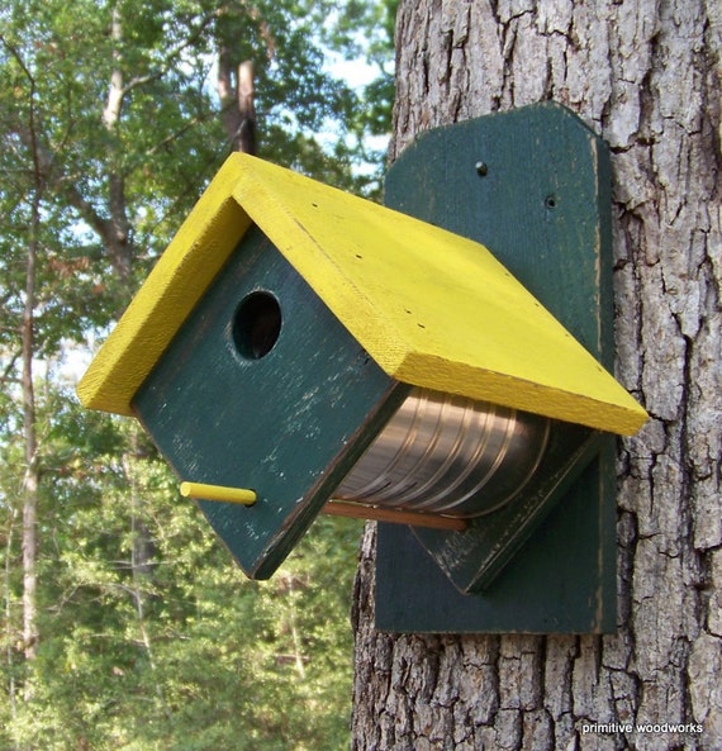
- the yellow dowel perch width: 0.008 metres.
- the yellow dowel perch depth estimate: 0.846 metres.
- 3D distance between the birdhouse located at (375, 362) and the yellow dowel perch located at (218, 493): 0.111 metres.
